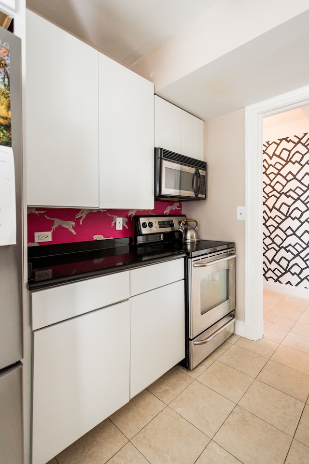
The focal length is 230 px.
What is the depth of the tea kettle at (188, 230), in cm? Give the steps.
Endpoints: (189, 219), (189, 242)
Real span ≈ 22.9 cm
Span in the image = 242 - 219 = 23 px
Distance = focal length × real span / span in the image = 230 × 22.9 / 23 = 229.0 cm
